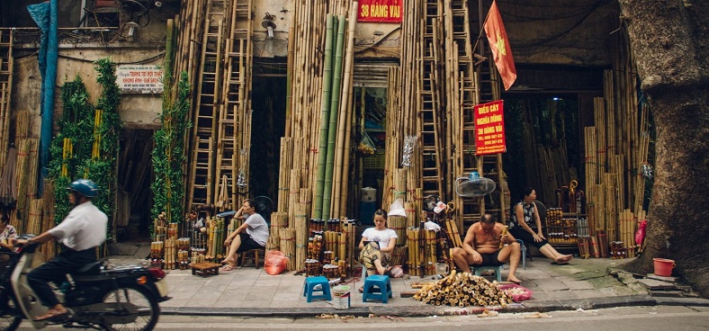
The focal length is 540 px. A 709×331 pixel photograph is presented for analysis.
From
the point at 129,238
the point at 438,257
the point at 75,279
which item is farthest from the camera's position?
the point at 129,238

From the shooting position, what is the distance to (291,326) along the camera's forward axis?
6.21 m

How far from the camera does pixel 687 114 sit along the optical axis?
731cm

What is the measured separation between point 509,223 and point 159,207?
20.9 feet

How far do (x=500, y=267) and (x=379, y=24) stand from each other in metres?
5.30

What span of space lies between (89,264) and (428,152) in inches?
248

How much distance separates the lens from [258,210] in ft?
34.3

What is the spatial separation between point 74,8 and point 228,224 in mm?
6601

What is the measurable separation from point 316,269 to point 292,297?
3.61ft

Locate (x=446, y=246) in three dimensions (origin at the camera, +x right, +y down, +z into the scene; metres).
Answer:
(1.58, 1.38, 9.28)

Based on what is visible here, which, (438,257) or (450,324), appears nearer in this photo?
(450,324)

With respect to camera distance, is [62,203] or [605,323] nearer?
[605,323]

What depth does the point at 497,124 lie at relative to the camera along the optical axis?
29.5 ft

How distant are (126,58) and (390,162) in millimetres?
5520

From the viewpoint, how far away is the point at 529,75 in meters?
11.5

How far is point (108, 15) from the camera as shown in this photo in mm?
11487

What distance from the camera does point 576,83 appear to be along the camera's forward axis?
1149cm

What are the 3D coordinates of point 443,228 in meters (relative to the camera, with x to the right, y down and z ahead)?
(1.54, 1.09, 9.43)

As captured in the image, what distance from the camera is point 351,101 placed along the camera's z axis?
10007 millimetres

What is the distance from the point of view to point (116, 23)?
1141 cm

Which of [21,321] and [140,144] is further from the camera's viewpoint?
[140,144]

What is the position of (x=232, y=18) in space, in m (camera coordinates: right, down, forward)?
(-2.36, -2.84, 10.50)

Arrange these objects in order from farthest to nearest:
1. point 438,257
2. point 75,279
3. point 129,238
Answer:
point 129,238 > point 438,257 > point 75,279
